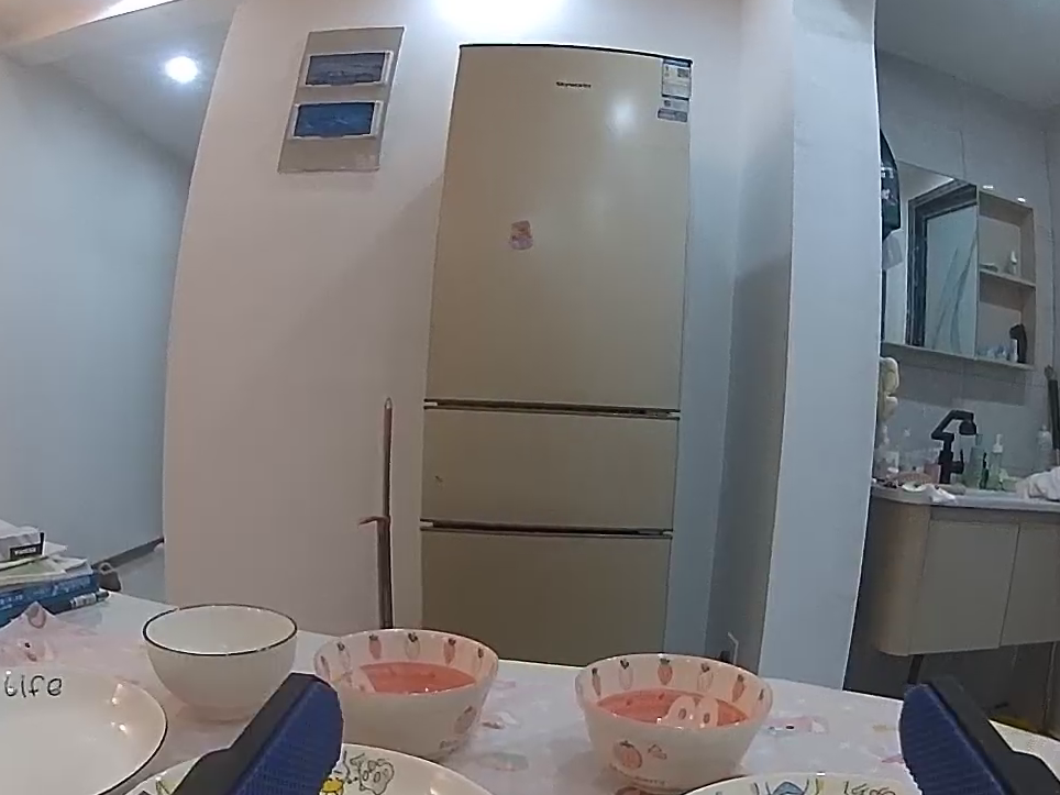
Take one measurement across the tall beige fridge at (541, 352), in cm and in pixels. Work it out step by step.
True size ≈ 51.1 cm
Endpoints: (430, 346), (680, 361)
Size in the image = √((680 − 430)² + (361 − 346)²) = 250 px
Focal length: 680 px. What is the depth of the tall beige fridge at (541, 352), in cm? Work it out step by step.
Depth = focal length × true size / size in the image = 680 × 51.1 / 250 = 139.0 cm
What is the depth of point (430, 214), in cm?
174.8
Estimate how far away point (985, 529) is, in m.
1.564
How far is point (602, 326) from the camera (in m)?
1.341
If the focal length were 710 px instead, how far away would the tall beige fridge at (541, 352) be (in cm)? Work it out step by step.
Depth = focal length × true size / size in the image = 710 × 51.1 / 250 = 145.1 cm
